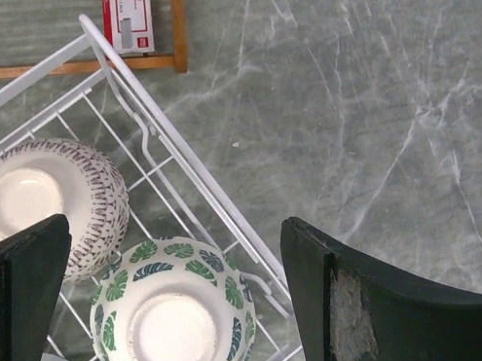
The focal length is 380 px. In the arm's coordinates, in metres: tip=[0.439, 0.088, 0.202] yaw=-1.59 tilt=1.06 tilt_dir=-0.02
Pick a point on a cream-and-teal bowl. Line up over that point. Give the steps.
Cream-and-teal bowl: at (172, 320)
Where the gripper would land: (185, 233)
Offset right in the picture: about -0.007 m
Offset up in the picture: about -0.056 m
Picture right, in the arm's axes = (cos(yaw), sin(yaw)) = (cos(-1.59), sin(-1.59)) = (-0.019, -1.000)
Picture up, in the arm's axes = (-sin(yaw), cos(yaw)) = (1.000, -0.019)
Move = offset right * picture right + offset up * picture up = -0.007 * (-0.019, -1.000) + (-0.056) * (1.000, -0.019) = (-0.056, 0.008) m
Target = tip + move = (0.439, 0.088) + (-0.056, 0.008) = (0.383, 0.096) m
Length of the move = sqrt((-0.056)^2 + 0.008^2) = 0.057 m
Lined up before moving (within 0.02 m)? 0.057 >= 0.02, so no
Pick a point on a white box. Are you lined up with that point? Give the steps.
White box: at (127, 9)
Where the gripper would land: (185, 233)
Offset right in the picture: about -0.054 m
Offset up in the picture: about 0.199 m
Picture right, in the arm's axes = (cos(yaw), sin(yaw)) = (cos(-1.59), sin(-1.59)) = (-0.019, -1.000)
Picture up, in the arm's axes = (-sin(yaw), cos(yaw)) = (1.000, -0.019)
Move = offset right * picture right + offset up * picture up = -0.054 * (-0.019, -1.000) + 0.199 * (1.000, -0.019) = (0.200, 0.050) m
Target = tip + move = (0.439, 0.088) + (0.200, 0.050) = (0.639, 0.138) m
Length of the move = sqrt(0.200^2 + 0.050^2) = 0.206 m
Lined up (within 0.02 m)? 0.206 >= 0.02, so no
